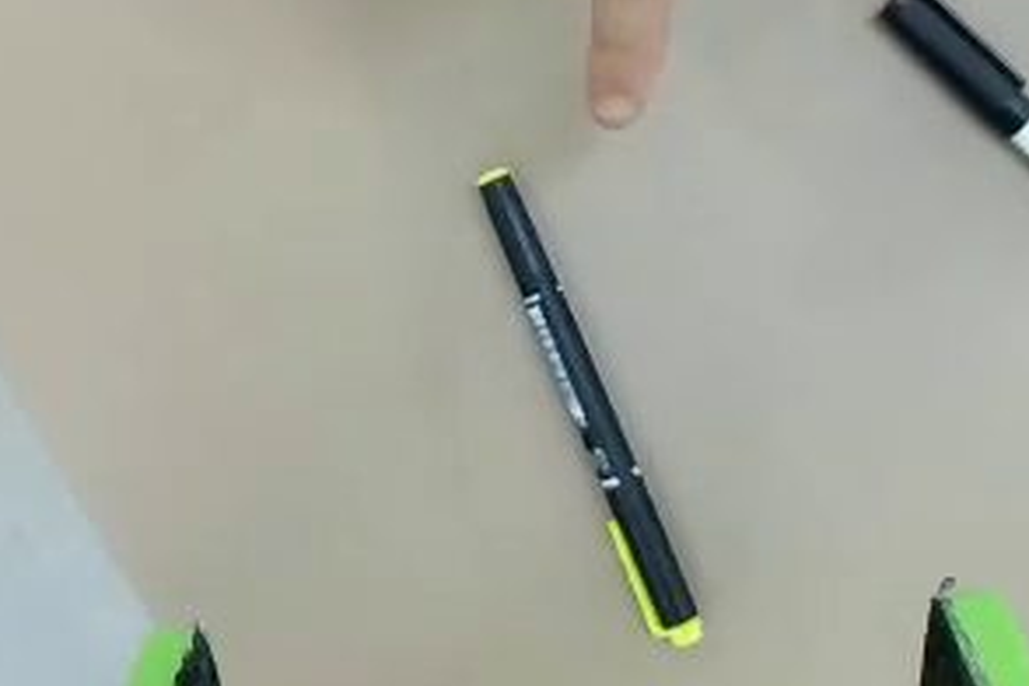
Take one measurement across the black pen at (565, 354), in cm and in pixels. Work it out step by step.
Physical span ~ 13.5 cm
Edge pixels: (490, 170), (684, 646)
Span in pixels = sqrt((684 - 490)**2 + (646 - 170)**2) = 514 px
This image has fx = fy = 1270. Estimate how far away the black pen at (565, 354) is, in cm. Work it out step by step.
Distance from the camera = focal length * physical span / span in pixels = 1270 * 13.5 / 514 = 33.4 cm
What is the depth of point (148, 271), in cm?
33.1
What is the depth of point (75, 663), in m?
1.186
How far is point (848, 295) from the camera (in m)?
0.334
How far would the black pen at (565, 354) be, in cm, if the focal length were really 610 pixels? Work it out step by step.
Distance from the camera = focal length * physical span / span in pixels = 610 * 13.5 / 514 = 16.0 cm
